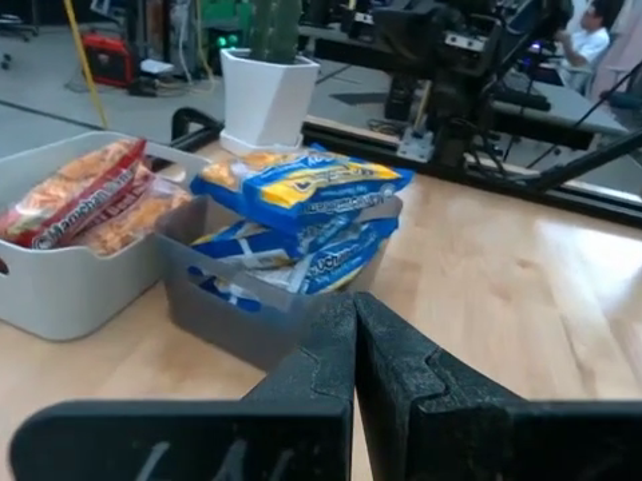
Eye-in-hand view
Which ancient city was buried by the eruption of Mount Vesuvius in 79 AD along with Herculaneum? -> Pompeii was buried along with Herculaneum in that eruption.
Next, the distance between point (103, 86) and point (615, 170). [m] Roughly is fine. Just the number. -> 4.36
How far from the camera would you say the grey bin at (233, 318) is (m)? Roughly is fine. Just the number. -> 0.29
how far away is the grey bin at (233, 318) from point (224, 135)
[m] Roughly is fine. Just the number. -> 0.42
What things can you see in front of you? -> Two bins, red and blue food packets, a potted plant, a wooden table, black gripper fingers, background equipment, a person
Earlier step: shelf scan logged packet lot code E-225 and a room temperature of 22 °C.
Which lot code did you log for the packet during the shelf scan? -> The packet lot code I logged was E-225.
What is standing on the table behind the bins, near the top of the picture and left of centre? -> It is a cactus-like green plant in a white faceted pot.
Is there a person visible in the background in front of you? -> Yes, someone in a white top is at the upper right of the background.
